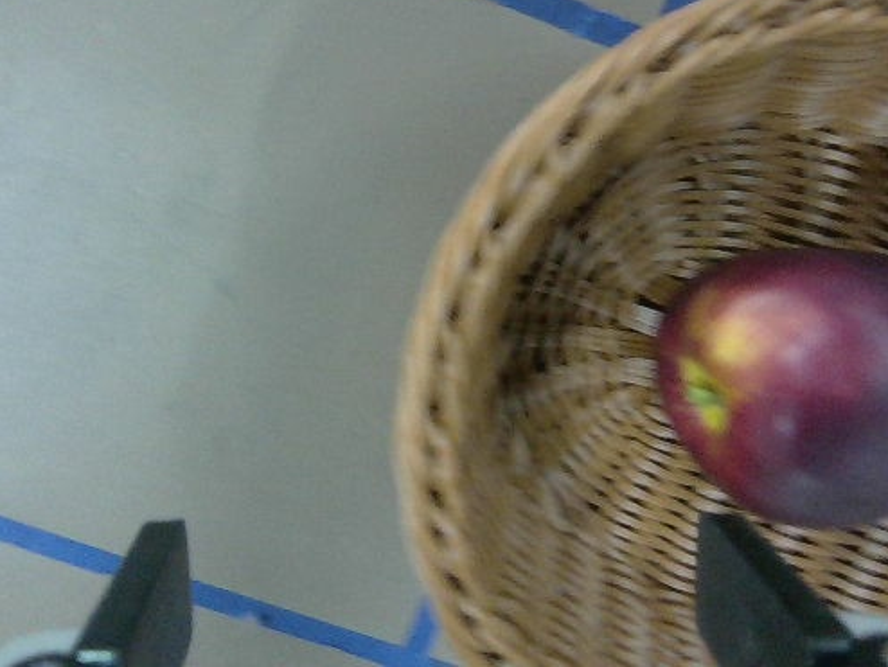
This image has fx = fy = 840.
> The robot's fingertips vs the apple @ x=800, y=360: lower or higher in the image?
Lower
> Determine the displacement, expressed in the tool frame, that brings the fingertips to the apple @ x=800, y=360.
Right by 9.5 cm; up by 2.1 cm; forward by 5.3 cm
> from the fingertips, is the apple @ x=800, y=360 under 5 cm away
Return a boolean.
False
